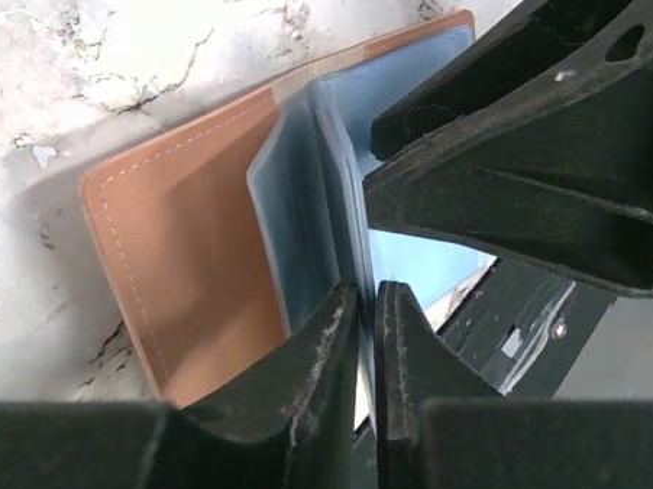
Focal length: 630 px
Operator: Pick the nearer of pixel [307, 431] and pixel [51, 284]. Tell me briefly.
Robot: Pixel [307, 431], it seems.
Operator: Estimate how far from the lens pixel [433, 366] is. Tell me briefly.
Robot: Looks like 0.091 metres.
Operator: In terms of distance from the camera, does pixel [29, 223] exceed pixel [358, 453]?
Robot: no
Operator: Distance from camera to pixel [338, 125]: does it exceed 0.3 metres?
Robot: no
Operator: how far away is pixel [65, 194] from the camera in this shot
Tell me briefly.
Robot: Approximately 0.145 metres.
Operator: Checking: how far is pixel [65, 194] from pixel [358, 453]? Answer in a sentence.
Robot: That's roughly 0.155 metres.
